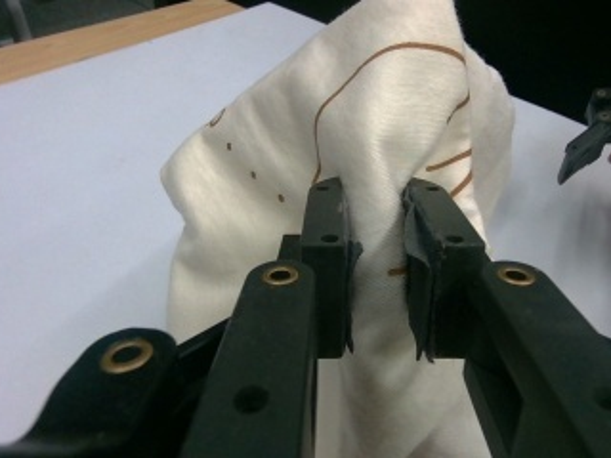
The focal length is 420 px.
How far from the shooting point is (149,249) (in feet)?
0.82

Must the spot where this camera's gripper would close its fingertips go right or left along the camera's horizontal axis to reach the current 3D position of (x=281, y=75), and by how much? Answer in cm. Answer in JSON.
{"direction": "left", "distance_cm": 2.7}

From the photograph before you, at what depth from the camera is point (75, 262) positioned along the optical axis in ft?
0.78

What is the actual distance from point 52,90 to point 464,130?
357 mm

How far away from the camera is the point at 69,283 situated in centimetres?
22.8

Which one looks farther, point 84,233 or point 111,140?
point 111,140

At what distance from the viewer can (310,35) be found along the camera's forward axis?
514 mm

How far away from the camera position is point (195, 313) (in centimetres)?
16.3

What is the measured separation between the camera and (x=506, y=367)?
68 mm

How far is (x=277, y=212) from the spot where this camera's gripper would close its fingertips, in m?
0.05

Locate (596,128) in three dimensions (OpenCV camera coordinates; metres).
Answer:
(0.183, -0.063, 0.244)

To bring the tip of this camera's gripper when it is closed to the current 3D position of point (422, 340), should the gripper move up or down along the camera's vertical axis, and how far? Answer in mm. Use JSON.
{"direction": "down", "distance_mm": 23}

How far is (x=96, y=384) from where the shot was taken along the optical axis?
0.190 ft

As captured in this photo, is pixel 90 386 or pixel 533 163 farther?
pixel 533 163

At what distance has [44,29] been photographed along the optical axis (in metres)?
1.84

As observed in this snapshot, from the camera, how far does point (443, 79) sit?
10.3cm

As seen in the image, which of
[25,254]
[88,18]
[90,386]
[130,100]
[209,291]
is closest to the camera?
[90,386]

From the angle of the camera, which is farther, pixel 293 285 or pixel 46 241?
pixel 46 241

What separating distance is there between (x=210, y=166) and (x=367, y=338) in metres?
0.09

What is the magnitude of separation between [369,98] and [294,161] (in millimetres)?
38

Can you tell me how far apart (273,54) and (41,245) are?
31.4 cm

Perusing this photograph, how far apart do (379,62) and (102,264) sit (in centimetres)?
19.8

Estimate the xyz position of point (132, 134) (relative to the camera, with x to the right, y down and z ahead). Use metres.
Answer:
(-0.130, -0.072, 0.326)

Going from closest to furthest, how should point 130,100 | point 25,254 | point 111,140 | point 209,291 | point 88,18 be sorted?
point 209,291
point 25,254
point 111,140
point 130,100
point 88,18

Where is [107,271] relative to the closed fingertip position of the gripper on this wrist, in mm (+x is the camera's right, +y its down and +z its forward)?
(-127, 21, 126)

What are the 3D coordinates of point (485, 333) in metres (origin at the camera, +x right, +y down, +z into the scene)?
(0.034, 0.019, 0.074)

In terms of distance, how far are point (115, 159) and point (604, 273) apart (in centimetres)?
35.5
